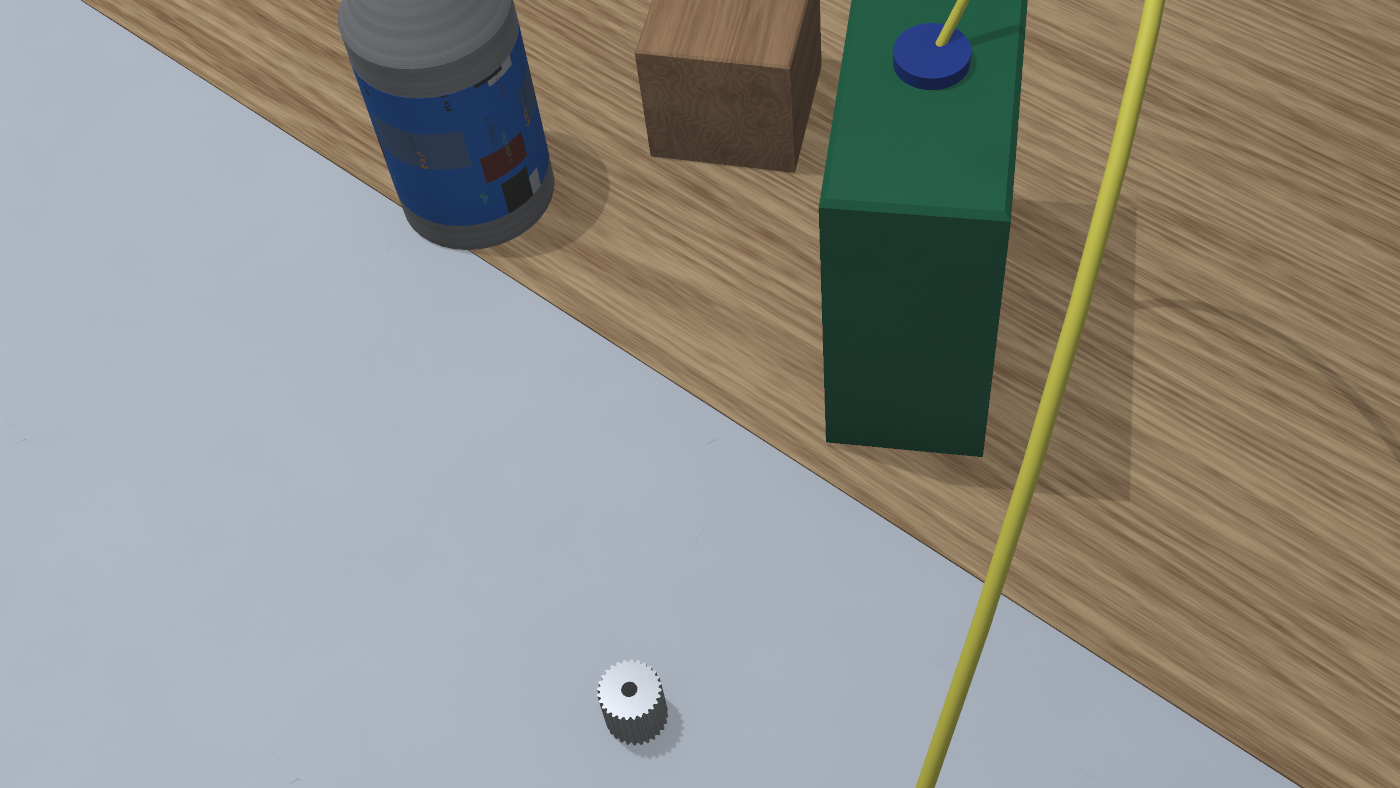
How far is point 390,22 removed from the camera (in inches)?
22.22

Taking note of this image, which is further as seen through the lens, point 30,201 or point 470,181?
point 30,201

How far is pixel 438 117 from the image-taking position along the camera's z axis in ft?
1.935

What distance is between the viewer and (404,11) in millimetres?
562

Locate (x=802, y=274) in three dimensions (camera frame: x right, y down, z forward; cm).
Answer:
(3.9, -4.6, 63.2)

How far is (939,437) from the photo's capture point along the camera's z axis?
1.879ft

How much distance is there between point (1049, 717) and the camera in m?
0.527

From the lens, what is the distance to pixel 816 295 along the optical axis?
0.626m

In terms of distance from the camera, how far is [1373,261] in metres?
0.614

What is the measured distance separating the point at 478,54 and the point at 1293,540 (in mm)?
324

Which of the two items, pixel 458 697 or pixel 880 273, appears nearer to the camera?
pixel 880 273

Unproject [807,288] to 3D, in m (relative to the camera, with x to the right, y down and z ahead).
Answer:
(0.041, -0.040, 0.629)

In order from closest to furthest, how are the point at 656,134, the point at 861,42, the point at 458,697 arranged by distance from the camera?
1. the point at 861,42
2. the point at 458,697
3. the point at 656,134

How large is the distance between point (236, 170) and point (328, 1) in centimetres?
10.1

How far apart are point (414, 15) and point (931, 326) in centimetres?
20.6

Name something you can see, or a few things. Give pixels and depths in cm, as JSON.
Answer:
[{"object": "block", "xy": [729, 79], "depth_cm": 62.4}]

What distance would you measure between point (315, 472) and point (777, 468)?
16.8 centimetres

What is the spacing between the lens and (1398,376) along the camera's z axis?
1.922 feet
